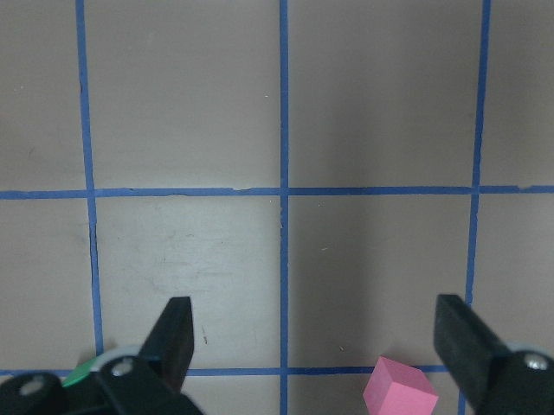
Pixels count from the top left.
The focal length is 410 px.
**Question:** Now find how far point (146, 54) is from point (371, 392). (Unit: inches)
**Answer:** About 19.7 in apart.

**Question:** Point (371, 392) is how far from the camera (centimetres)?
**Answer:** I'd say 51.4 cm.

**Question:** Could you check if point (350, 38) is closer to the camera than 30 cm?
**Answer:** nope

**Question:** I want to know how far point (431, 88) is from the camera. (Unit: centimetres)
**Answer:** About 48.9 cm from the camera.

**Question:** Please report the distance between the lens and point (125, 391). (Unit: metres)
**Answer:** Close to 0.090 m.

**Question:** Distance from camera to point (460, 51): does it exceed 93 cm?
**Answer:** nope

